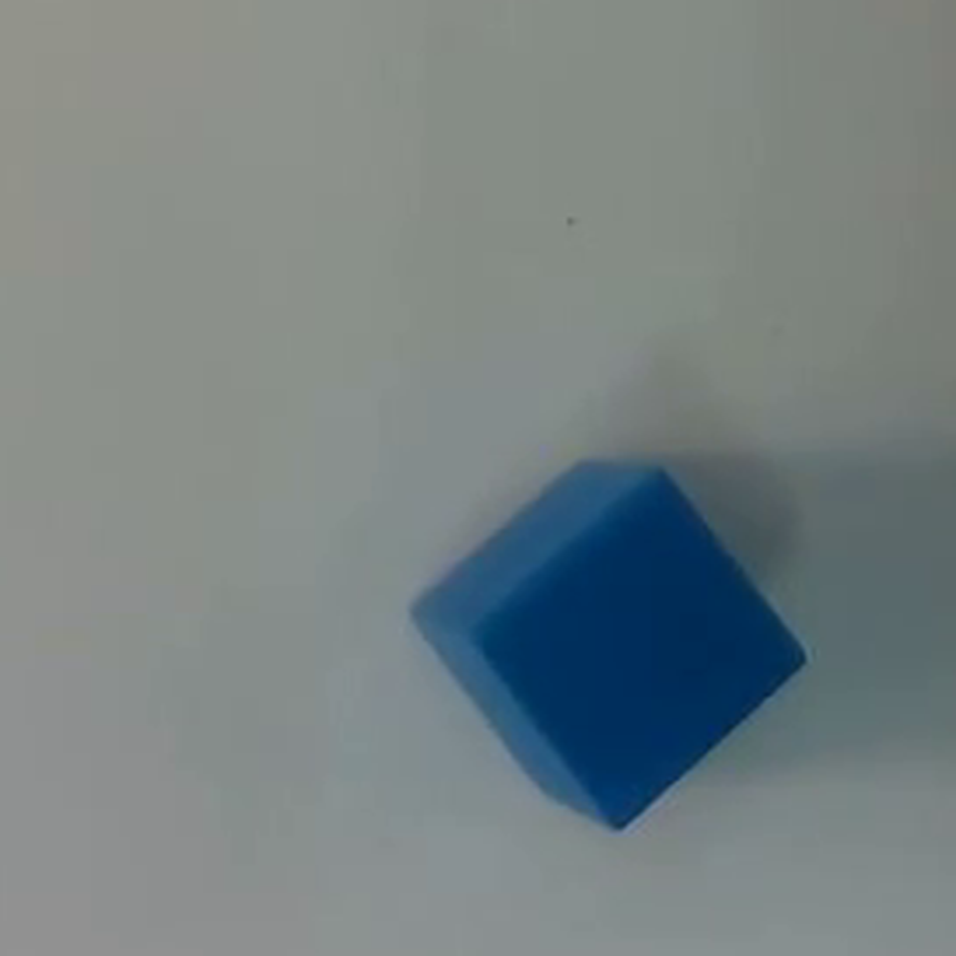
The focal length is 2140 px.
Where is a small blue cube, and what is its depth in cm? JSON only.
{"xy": [614, 646], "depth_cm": 24.4}
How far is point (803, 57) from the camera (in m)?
0.271
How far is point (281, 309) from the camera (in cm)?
25.3
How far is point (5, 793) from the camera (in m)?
0.247
